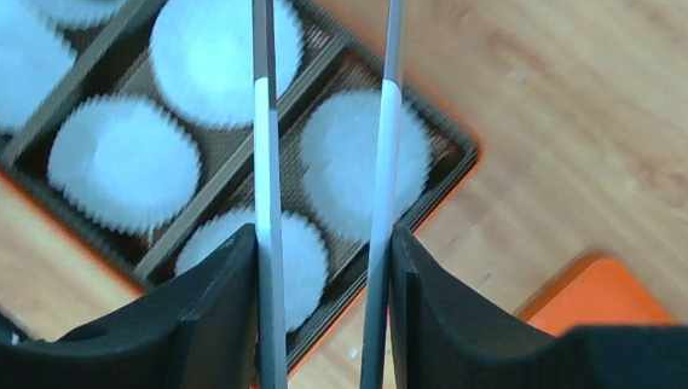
From where the picture was taken, the surface at (155, 170) is about three hundred thirty-seven millimetres away.
Out of the surface at (410, 302) and the surface at (578, 97), closest to the camera is the surface at (410, 302).
The surface at (659, 207) and the surface at (30, 238) sit about four hundred twenty-nine millimetres from each other.
From the viewpoint of this photo, the surface at (687, 296) is three hundred fifty-seven millimetres away.
The estimated depth of the surface at (473, 144) from the camera is two hundred ninety-nine millimetres.
The surface at (659, 207) sits three hundred fifty-one millimetres from the camera.
Seen from the camera, the surface at (30, 238) lies at a depth of three hundred fifty-seven millimetres.
The actual distance between the surface at (473, 144) and the surface at (410, 302) is close to two hundred twenty millimetres.
